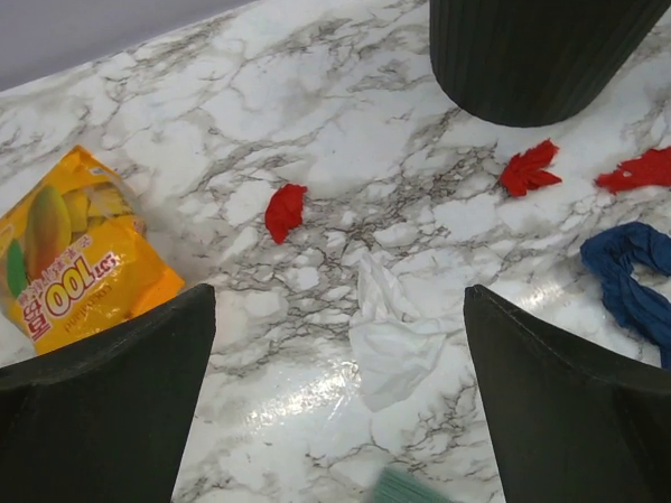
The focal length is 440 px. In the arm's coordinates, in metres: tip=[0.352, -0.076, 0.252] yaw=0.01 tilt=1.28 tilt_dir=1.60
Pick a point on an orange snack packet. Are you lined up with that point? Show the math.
Orange snack packet: pixel (75, 262)
Spot straight below the gripper: (370, 370)
Error right in the image ≈ -0.218 m
Error up in the image ≈ 0.071 m
Image right, in the arm's axes = (cos(yaw), sin(yaw)) = (cos(0.01), sin(0.01)) = (1.000, 0.010)
Image up, in the arm's axes = (-sin(yaw), cos(yaw)) = (-0.010, 1.000)
Move = error right × image right + error up × image up = -0.218 × (1.000, 0.010) + 0.071 × (-0.010, 1.000) = (-0.219, 0.069) m
New position = tip + move = (0.352, -0.076) + (-0.219, 0.069) = (0.133, -0.007) m
Distance to move = √((-0.219)² + 0.069²) = 0.230 m
Lined up (within 0.02 m)? 0.230 ≥ 0.02, so no
